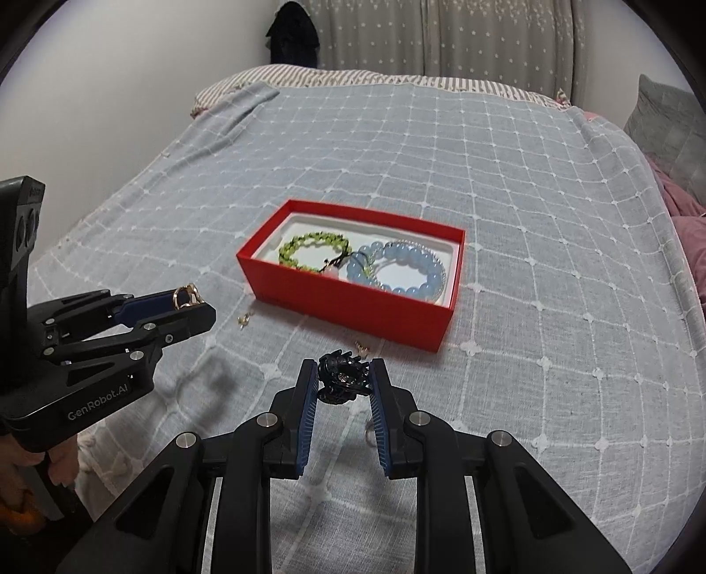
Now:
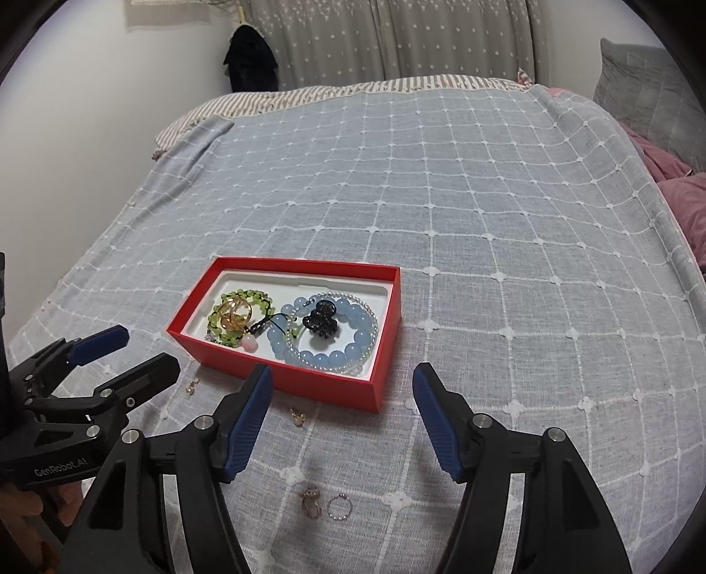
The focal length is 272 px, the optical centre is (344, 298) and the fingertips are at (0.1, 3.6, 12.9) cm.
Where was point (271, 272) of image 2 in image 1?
[344, 219]
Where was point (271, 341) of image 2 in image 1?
[351, 274]
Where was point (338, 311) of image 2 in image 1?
[412, 257]
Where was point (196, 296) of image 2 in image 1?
[265, 230]
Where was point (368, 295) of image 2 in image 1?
[435, 250]
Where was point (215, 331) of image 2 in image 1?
[287, 262]
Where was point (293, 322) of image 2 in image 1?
[370, 261]
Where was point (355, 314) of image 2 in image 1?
[427, 261]
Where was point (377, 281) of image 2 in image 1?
[445, 240]
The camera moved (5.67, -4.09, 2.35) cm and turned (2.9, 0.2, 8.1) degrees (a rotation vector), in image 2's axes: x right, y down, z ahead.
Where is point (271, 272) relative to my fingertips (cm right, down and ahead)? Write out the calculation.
In image 1: (344, 219)
Lens distortion: small
Corrected for the turn = (344, 219) rotated by (-2.9, -0.2, -8.1) degrees = (333, 235)
Shift in x = 333 - 271 = 62 px
Pixels from centre = 333 - 344 = -11 px
Depth = (focal length * move right - pixels from centre * move ahead) / shift = (272 * 5.67 - (-11) * 2.35) / 62 = (1542.24 - (-25.85)) / 62 = 1568.09 / 62 = 25.3 cm
Right of the camera ≈ -7.0 cm
Down from the camera ≈ -2.5 cm
From the fingertips = (right, down, depth) - fingertips = (-7.0, -2.5, 25.3) - (0.1, 3.6, 12.9) = (-7.1, -6.1, 12.4) cm
Between the fingers? no
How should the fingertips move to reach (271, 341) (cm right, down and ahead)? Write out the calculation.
In image 1: (351, 274)
Lens distortion: small
Corrected for the turn = (351, 274) rotated by (-2.9, -0.2, -8.1) degrees = (348, 287)
Shift in x = 348 - 271 = 77 px
Pixels from centre = 348 - 344 = 4 px
Depth = (focal length * move right - pixels from centre * move ahead) / shift = (272 * 5.67 - 4 * 2.35) / 77 = (1542.24 - 9.4) / 77 = 1532.84 / 77 = 19.9 cm
Right of the camera ≈ -5.6 cm
Down from the camera ≈ 3.2 cm
From the fingertips = (right, down, depth) - fingertips = (-5.6, 3.2, 19.9) - (0.1, 3.6, 12.9) = (-5.7, -0.4, 7.0) cm
Between the fingers? no
